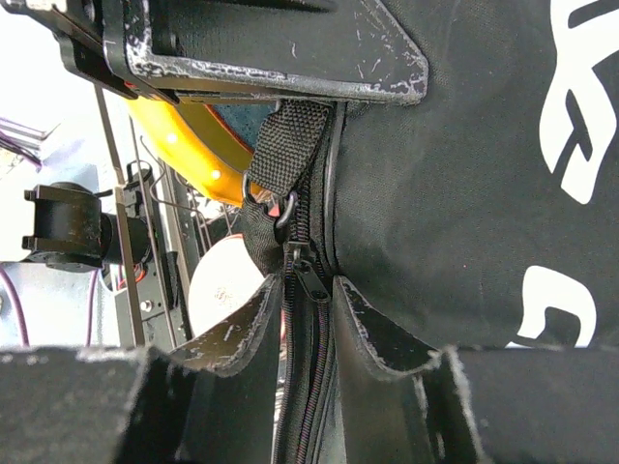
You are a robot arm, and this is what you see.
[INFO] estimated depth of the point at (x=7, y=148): 66.1 centimeters
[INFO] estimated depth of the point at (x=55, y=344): 57.3 centimeters
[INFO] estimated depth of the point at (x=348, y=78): 10.8 centimeters
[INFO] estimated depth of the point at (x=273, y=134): 12.4 centimeters
